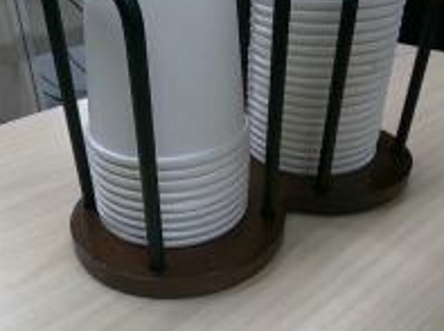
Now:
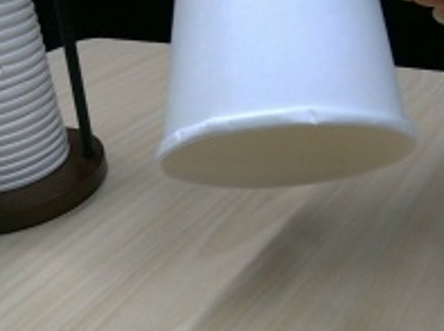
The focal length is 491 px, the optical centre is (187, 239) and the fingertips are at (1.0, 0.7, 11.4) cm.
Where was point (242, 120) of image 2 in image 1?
out of view
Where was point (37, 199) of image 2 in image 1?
[358, 187]
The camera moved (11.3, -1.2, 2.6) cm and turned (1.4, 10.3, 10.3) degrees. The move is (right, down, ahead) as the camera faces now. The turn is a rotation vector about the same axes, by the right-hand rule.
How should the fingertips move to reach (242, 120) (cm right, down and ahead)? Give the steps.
Same point in image 1: out of view, so can't triangulate
Depth by eye: about 12.6 cm
Right of the camera = (x - centre x) * depth / focal length = (242 - 187) * 12.6 / 491 = 1.4 cm
Down from the camera = (y - centre y) * depth / focal length = (120 - 239) * 12.6 / 491 = -3.1 cm
Offset = (right, down, depth) - fingertips = (1.4, -3.1, 12.6) - (1.0, 0.7, 11.4) = (0.4, -3.8, 1.2) cm
If I closed now, would that point be between the fingertips? no
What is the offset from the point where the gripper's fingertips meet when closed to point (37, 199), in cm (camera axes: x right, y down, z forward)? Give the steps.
Same point in image 1: (358, 187)
Lens distortion: small
Corrected for the turn = (358, 187) rotated by (-1.4, -10.3, -10.3) degrees = (254, 180)
Parallax in x = 254 - 37 = 217 px
Pixels from centre = 254 - 187 = 67 px
Depth = (focal length * move right - pixels from centre * move ahead) / parallax = (491 * 11.3 - 67 * 2.6) / 217 = (5548.3 - 174.2) / 217 = 5374.1 / 217 = 24.8 cm
Right of the camera = (x - centre x) * depth / focal length = (37 - 187) * 24.8 / 491 = -7.6 cm
Down from the camera = (y - centre y) * depth / focal length = (199 - 239) * 24.8 / 491 = -2.0 cm
Offset = (right, down, depth) - fingertips = (-7.6, -2.0, 24.8) - (1.0, 0.7, 11.4) = (-8.6, -2.7, 13.4) cm
If I closed now, would that point be between the fingertips? no
